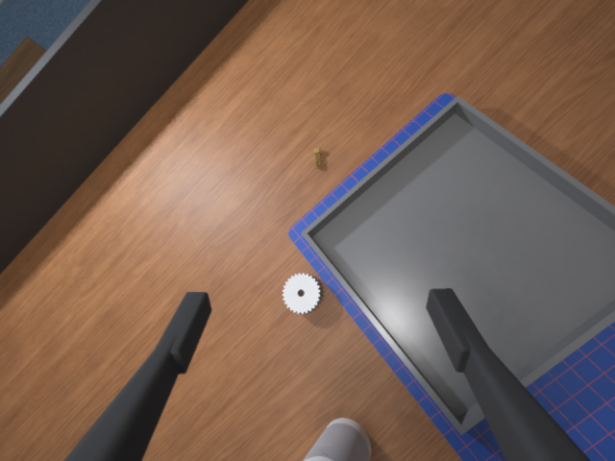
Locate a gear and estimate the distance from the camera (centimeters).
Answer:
[297, 293], 34.1 centimeters

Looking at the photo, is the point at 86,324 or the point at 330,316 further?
the point at 86,324

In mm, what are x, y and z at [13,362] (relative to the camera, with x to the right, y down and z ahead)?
(-473, 213, 484)

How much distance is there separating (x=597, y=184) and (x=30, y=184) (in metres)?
0.748

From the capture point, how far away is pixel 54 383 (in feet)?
1.465

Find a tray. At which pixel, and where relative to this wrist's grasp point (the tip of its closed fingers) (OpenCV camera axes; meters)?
[475, 245], offset (0.167, -0.016, 0.174)

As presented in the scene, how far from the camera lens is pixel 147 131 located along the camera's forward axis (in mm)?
513

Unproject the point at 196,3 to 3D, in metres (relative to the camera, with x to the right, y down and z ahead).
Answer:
(-0.171, -0.349, 0.461)

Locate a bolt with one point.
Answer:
[318,158]

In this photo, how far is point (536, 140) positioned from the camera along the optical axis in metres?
0.316

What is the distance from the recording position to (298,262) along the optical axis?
0.369m

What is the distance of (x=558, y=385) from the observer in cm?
26.3

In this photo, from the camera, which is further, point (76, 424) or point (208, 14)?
point (208, 14)

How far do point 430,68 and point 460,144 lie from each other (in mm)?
113

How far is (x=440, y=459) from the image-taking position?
0.278 metres

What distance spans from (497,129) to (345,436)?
33.3 cm

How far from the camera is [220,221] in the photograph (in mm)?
420

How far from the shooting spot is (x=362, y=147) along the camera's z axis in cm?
37.8

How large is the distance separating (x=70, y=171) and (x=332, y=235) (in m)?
0.467

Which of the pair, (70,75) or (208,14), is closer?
(70,75)
